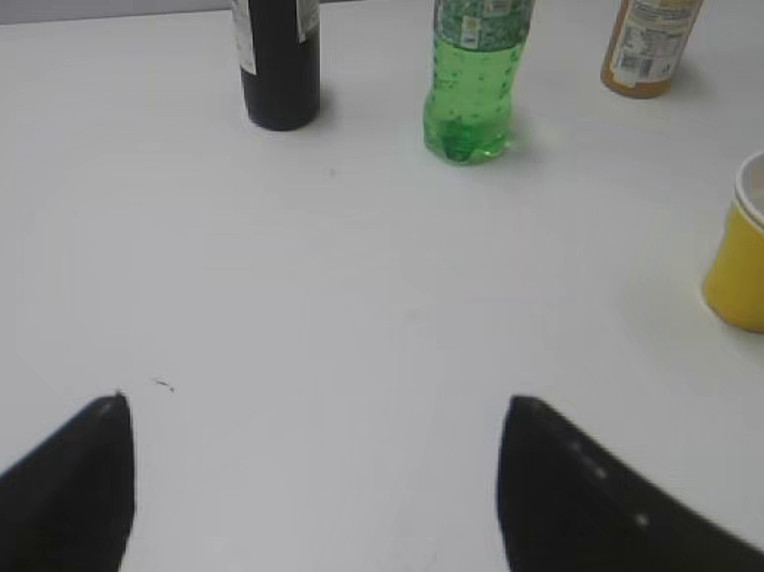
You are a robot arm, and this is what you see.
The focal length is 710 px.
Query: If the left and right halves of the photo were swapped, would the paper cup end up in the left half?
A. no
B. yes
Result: B.
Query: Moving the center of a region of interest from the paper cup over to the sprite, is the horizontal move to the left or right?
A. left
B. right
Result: A.
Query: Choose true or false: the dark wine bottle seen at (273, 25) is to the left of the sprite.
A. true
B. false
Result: A.
